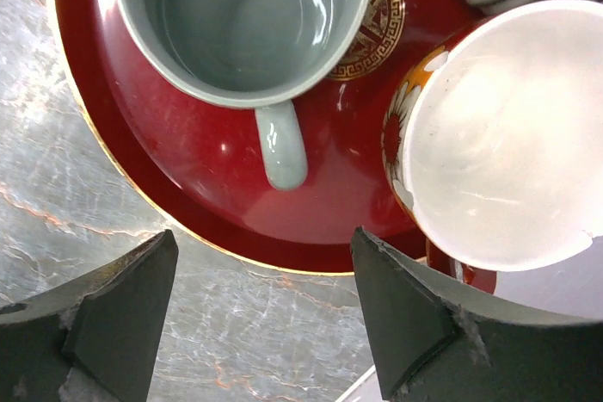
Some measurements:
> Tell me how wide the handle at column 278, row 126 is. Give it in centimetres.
about 1.8 cm
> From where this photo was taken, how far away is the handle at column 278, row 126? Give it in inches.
about 5.9 in
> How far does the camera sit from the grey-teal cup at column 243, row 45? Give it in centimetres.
about 21.1 cm
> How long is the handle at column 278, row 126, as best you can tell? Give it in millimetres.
about 37 mm
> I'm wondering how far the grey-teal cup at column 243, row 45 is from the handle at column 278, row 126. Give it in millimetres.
about 87 mm
